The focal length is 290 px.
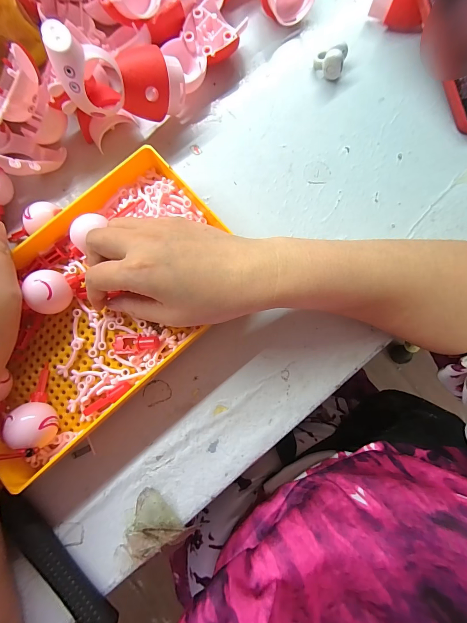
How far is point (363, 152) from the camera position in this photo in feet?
0.93

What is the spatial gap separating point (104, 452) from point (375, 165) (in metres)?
0.36

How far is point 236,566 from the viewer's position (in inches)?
9.28

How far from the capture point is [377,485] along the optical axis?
0.643 feet

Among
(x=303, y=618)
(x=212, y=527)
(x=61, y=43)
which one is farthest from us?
(x=212, y=527)

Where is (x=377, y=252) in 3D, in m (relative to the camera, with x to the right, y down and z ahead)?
(0.099, -0.040, 0.202)

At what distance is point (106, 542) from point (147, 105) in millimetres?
368

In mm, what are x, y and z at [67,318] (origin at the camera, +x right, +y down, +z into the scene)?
(-142, 6, 251)

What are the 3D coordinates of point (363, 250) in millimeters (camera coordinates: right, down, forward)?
(89, -42, 201)

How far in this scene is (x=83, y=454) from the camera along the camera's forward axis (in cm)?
25.0

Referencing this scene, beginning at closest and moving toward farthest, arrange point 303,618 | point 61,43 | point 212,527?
1. point 303,618
2. point 61,43
3. point 212,527

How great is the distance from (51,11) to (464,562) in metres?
0.53

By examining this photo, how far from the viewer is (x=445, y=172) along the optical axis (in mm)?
280

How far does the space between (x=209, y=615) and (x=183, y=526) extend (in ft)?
0.19

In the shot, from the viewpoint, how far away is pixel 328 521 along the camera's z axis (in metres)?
0.21

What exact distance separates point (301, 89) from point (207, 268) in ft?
0.77

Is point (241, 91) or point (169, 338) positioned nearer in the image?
point (169, 338)

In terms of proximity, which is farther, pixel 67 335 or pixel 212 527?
pixel 212 527

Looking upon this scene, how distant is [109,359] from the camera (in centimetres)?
24.6

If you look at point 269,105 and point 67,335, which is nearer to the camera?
point 67,335

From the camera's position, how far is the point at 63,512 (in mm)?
243

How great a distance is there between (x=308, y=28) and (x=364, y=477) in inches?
16.48

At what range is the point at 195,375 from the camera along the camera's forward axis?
0.26 m
